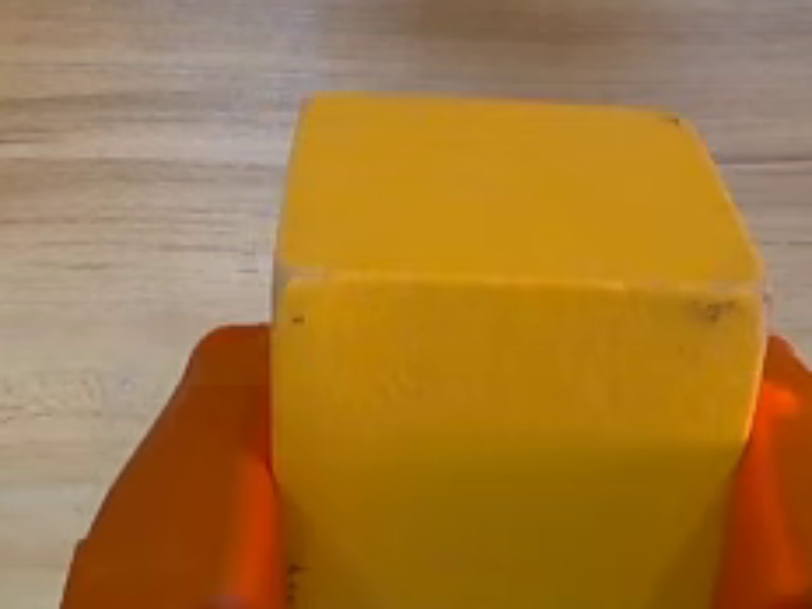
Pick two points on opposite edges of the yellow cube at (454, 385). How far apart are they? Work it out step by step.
Real size ≈ 4.0 cm
Endpoints: (273, 376), (755, 400)
Size in the image = √((755 - 273)² + (400 - 376)²) = 483 px
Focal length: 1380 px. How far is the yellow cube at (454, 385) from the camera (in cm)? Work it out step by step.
Depth = focal length × real size / size in the image = 1380 × 4.0 / 483 = 11.4 cm
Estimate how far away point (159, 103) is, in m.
0.22
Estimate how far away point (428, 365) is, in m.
0.11
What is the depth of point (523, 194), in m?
0.12
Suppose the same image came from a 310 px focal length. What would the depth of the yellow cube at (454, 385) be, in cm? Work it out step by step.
Depth = focal length × real size / size in the image = 310 × 4.0 / 483 = 2.6 cm
